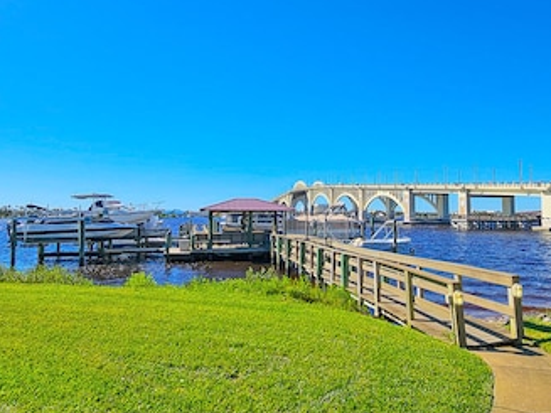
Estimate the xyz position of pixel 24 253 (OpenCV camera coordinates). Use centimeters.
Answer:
(-2081, 392, 4820)

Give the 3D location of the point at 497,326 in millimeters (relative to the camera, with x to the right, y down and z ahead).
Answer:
(4077, 2187, 9491)

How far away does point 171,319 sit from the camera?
352 inches

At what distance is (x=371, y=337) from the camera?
26.8 feet

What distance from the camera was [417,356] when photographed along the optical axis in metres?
7.11

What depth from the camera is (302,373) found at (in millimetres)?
6066

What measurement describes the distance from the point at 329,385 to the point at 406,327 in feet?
15.4

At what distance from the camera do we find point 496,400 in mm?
5762

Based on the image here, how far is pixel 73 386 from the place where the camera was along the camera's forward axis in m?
5.56

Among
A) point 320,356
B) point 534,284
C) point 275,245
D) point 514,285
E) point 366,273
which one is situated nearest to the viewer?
point 320,356

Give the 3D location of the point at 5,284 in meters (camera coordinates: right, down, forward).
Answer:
(-6.81, 1.97, 14.77)

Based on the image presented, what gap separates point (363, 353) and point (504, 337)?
3054 mm

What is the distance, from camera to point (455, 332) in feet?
27.9

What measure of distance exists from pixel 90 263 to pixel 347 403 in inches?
1398

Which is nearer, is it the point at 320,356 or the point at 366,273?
the point at 320,356

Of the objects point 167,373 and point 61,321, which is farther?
point 61,321

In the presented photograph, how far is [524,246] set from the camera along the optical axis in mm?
48129

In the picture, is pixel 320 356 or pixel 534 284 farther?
pixel 534 284

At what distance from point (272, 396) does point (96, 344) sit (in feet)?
9.45

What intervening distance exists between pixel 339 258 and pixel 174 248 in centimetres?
2226

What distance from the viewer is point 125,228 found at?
3934cm

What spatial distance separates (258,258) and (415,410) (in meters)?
31.7

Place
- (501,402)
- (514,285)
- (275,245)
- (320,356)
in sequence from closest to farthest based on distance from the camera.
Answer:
(501,402)
(320,356)
(514,285)
(275,245)
